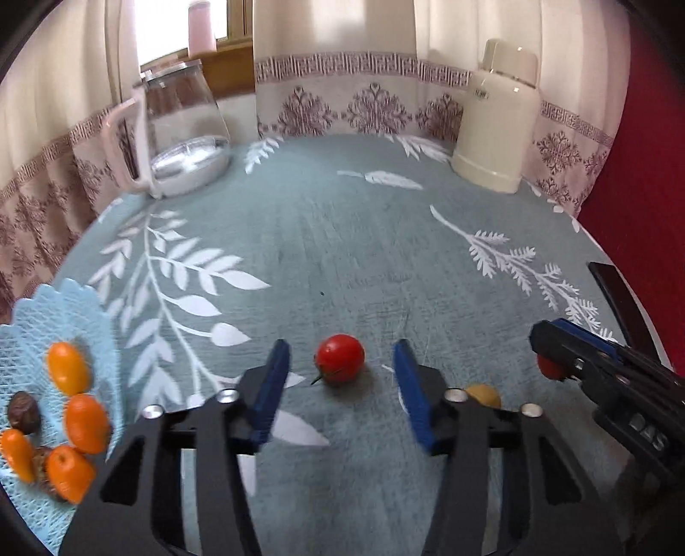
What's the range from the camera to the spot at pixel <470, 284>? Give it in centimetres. ~20.0 cm
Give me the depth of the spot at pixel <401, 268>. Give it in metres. ~0.211 m
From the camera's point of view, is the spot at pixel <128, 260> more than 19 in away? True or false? false
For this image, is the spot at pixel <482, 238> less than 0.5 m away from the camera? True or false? true
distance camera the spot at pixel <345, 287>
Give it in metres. ~0.197 m
